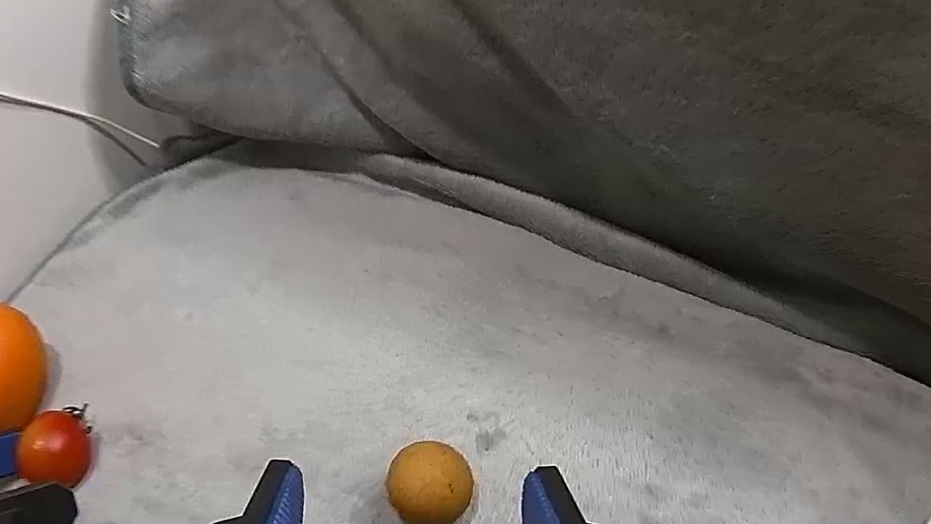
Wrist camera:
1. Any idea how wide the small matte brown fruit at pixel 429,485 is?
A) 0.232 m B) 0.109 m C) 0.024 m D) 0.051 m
C
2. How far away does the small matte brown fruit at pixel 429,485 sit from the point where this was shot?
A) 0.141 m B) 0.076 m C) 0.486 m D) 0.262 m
A
